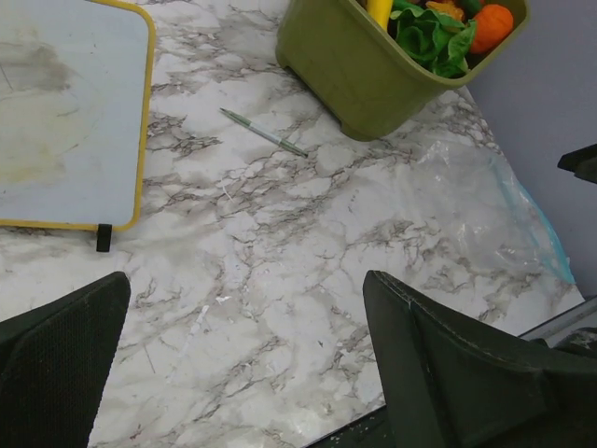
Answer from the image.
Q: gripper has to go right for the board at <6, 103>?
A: no
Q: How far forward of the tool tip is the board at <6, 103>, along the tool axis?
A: Something like 22.3 cm.
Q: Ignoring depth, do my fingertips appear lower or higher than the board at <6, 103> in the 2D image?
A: In the 2D image, the fingertips appear lower than the board at <6, 103>.
